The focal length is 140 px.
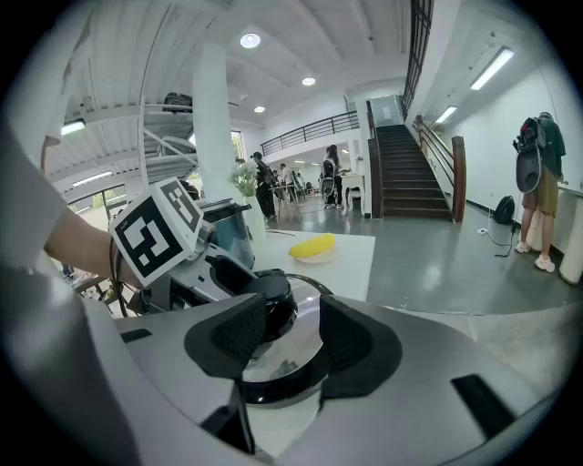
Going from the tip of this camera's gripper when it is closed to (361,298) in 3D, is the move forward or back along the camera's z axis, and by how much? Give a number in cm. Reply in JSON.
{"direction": "forward", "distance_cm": 14.0}

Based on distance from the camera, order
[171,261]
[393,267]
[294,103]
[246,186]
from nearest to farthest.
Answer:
[171,261] < [246,186] < [393,267] < [294,103]

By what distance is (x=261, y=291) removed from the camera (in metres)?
0.18

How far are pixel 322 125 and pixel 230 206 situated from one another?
23.524 feet

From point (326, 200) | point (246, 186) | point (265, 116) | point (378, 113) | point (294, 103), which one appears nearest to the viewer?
point (246, 186)

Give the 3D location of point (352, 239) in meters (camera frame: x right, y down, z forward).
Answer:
(0.227, 0.044, 0.500)

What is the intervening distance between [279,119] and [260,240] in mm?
8400

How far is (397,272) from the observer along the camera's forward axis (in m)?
0.94

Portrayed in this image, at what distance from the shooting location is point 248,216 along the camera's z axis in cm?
58.0

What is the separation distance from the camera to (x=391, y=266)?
1.03 meters

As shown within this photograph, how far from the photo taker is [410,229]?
1.51m

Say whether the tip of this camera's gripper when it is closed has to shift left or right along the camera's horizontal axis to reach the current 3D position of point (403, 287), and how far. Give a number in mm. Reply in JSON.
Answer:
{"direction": "right", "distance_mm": 793}

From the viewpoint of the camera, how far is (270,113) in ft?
20.50

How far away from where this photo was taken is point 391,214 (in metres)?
2.06

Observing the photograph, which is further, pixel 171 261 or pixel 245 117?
pixel 245 117

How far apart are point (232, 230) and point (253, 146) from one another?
8.37m

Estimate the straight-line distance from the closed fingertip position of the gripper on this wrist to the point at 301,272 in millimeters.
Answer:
271

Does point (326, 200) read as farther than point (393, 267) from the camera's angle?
Yes

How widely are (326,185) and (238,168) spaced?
2.83 m

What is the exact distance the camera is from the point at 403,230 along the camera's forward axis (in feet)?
5.03

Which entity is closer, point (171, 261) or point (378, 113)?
point (171, 261)

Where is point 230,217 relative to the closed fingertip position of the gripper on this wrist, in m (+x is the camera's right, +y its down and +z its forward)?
(-0.137, -0.079, 0.195)

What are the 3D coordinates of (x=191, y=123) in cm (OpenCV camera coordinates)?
(-105.9, -109.8, 103.2)

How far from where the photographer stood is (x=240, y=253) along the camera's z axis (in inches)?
12.98

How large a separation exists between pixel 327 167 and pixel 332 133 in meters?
4.00

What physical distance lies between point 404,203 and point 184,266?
2.85 m

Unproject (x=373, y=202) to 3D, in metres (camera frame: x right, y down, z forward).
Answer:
(1.327, -0.427, 2.066)
